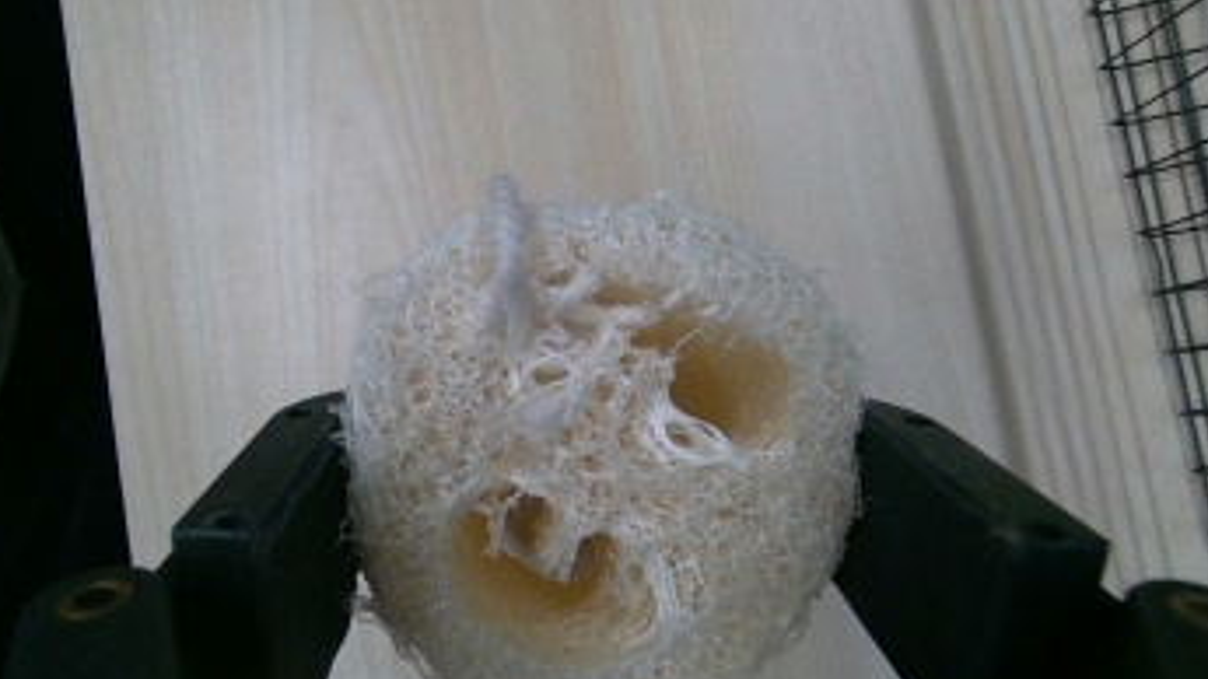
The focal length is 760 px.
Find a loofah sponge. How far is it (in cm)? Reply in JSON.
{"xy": [600, 414], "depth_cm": 6.9}
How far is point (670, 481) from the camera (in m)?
0.07
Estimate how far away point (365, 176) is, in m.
0.19
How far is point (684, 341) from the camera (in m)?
0.07
